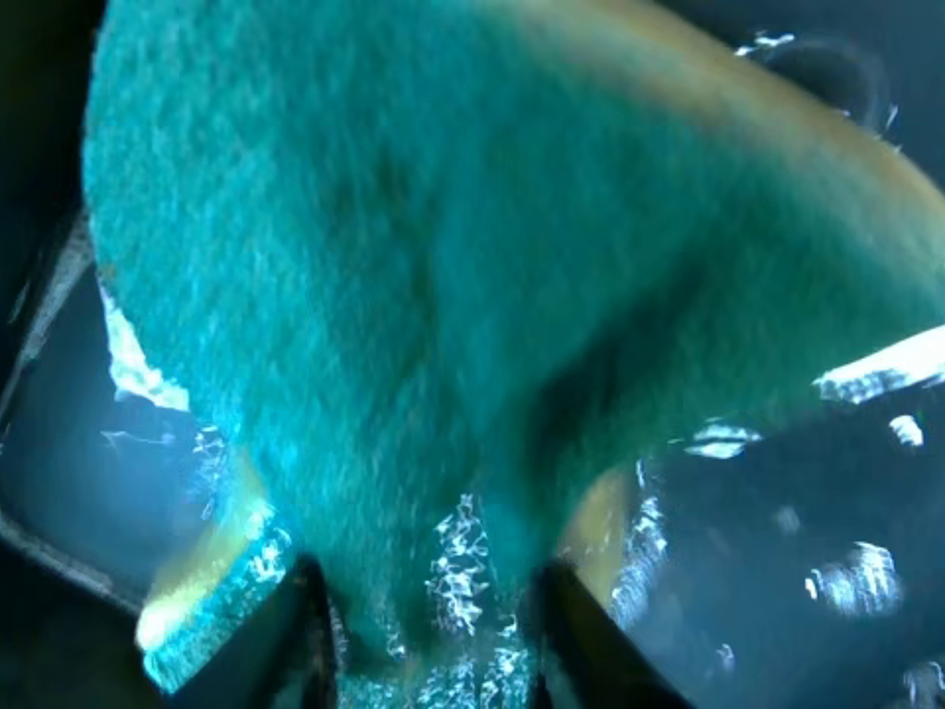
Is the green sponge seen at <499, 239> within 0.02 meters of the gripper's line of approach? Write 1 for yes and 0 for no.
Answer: 0
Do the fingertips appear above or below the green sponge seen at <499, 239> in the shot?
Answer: below
